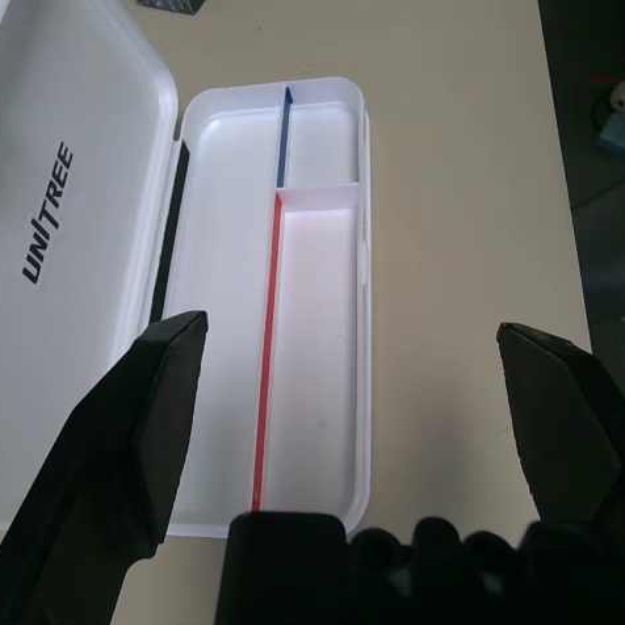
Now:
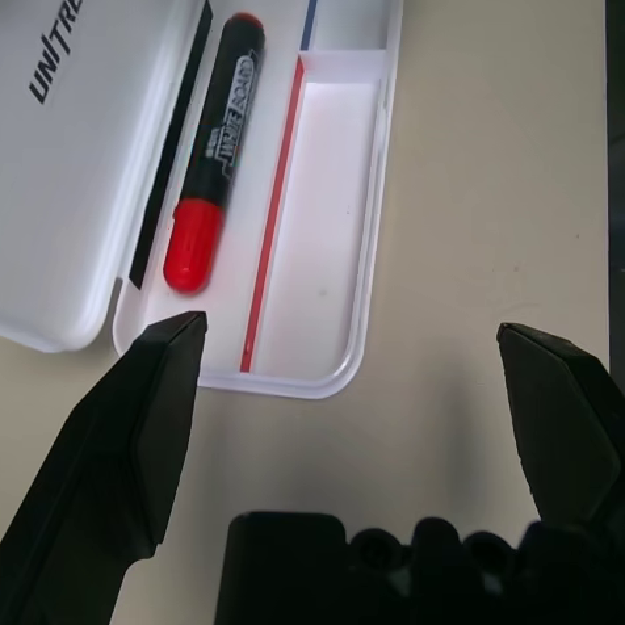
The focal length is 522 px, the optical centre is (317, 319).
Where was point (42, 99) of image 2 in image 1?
[35, 279]
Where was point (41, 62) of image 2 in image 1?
[32, 244]
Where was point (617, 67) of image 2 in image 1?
[569, 110]
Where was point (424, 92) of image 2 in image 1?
[398, 211]
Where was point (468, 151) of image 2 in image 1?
[446, 266]
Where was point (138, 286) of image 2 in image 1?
hidden
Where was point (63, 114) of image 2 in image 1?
[57, 289]
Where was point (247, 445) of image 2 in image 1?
hidden
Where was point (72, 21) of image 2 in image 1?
[59, 197]
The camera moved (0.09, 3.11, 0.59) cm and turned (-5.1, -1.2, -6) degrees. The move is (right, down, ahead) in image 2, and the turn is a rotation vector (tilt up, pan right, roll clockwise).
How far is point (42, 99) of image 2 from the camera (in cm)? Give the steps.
Same point in image 1: (35, 279)
Lens distortion: small
Corrected for the turn = (35, 279) rotated by (5.1, 1.2, 6) degrees = (53, 204)
Shift in y = 204 - 99 = 105 px
Pixels from centre = 204 - 319 = -115 px
Depth = (focal length × move down - pixels from centre × move ahead) / shift = (522 × 3.11 - (-115) × 0.59) / 105 = (1623.42 - (-67.85)) / 105 = 1691.27 / 105 = 16.1 cm
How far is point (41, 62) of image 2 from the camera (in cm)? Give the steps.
Same point in image 1: (32, 244)
Lens distortion: small
Corrected for the turn = (32, 244) rotated by (5.1, 1.2, 6) degrees = (53, 168)
Shift in y = 168 - 62 = 106 px
Pixels from centre = 168 - 319 = -151 px
Depth = (focal length × move down - pixels from centre × move ahead) / shift = (522 × 3.11 - (-151) × 0.59) / 106 = (1623.42 - (-89.09)) / 106 = 1712.51 / 106 = 16.2 cm
